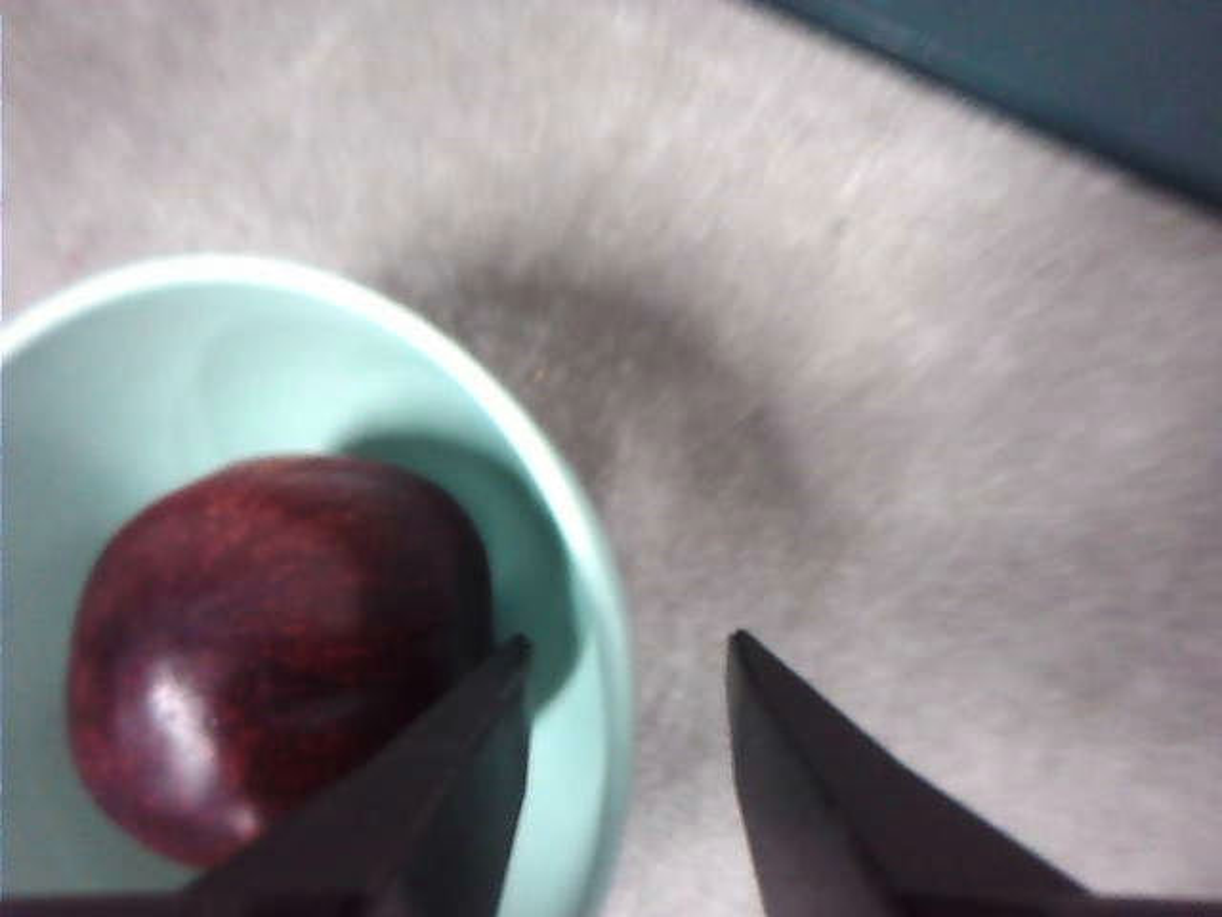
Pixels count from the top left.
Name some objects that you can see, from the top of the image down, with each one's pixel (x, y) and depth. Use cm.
1. dark teal object: [1133, 83]; 13.6 cm
2. light green bowl: [126, 386]; 14.0 cm
3. dark red plum: [249, 639]; 10.8 cm

